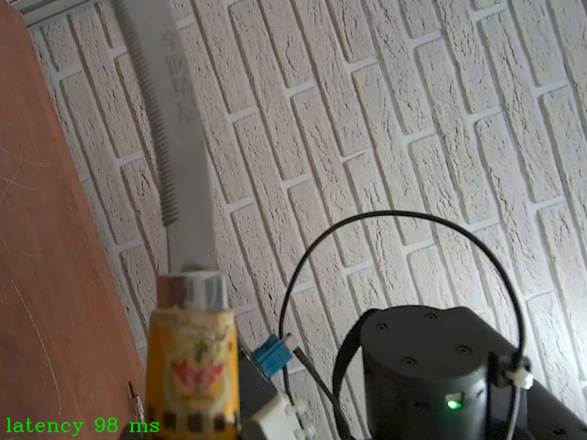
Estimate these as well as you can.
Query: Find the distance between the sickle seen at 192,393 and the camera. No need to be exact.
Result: 74 mm or so.
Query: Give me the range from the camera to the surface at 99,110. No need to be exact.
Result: The surface at 99,110 sits about 553 mm away.
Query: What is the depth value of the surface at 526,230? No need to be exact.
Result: I'd estimate 689 mm.
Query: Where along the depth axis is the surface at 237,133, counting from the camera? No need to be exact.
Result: It's about 595 mm away.
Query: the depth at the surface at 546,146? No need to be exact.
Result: 677 mm or so.
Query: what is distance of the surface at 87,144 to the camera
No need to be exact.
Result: 555 mm.
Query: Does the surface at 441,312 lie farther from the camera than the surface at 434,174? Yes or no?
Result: no
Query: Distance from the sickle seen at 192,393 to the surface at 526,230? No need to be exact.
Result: Straight line: 703 mm.
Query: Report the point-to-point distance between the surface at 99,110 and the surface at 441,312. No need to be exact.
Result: That's roughly 518 mm.
